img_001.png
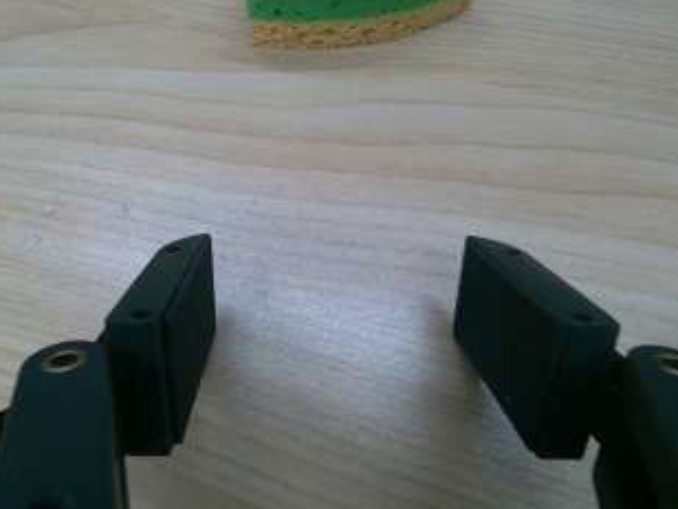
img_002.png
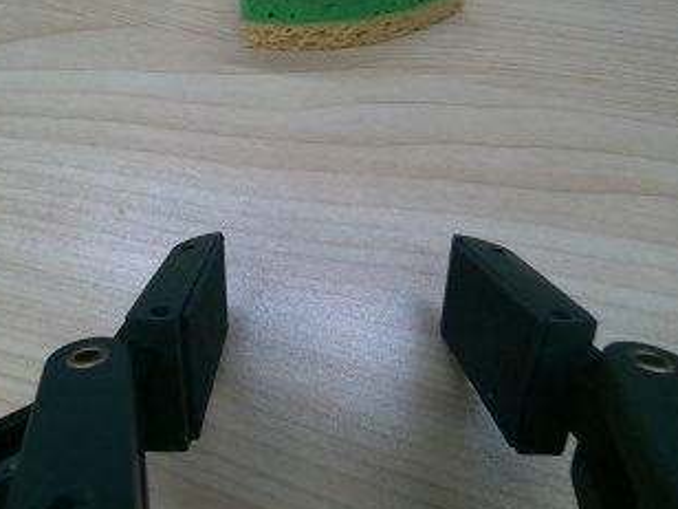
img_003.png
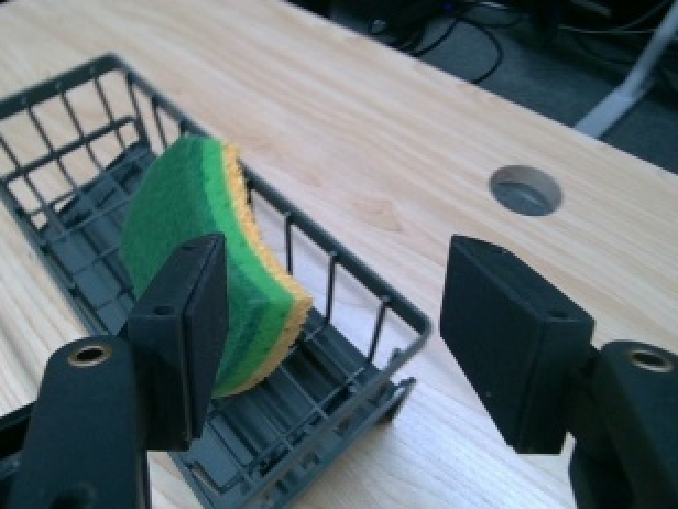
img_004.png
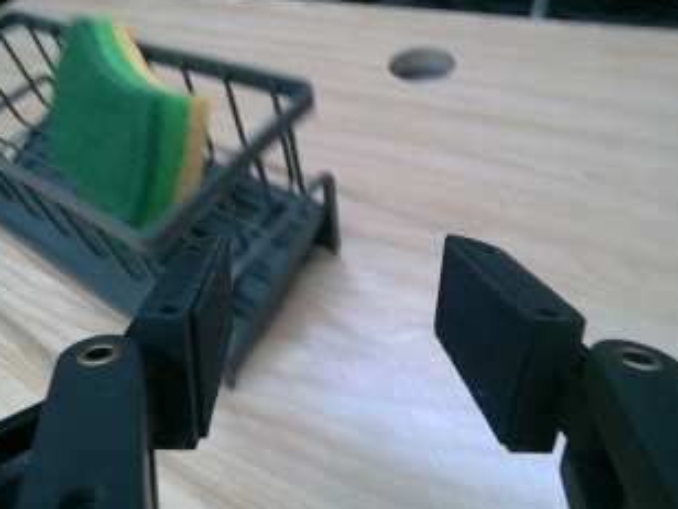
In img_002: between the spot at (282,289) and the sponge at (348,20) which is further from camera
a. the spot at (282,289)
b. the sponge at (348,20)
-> b
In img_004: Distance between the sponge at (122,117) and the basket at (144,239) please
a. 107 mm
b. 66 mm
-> b
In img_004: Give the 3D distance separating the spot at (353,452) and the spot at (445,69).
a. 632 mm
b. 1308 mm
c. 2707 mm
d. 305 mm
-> d
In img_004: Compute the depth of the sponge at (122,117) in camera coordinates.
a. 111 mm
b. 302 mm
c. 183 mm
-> c
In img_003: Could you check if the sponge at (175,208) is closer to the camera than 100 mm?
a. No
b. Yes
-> a
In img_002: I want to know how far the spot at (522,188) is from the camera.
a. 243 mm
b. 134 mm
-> b
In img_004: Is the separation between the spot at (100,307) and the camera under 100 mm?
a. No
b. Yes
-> a
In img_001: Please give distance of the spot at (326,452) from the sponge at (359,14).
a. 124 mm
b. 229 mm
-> a
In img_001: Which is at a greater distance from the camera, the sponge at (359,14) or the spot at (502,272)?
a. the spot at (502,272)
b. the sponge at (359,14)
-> b
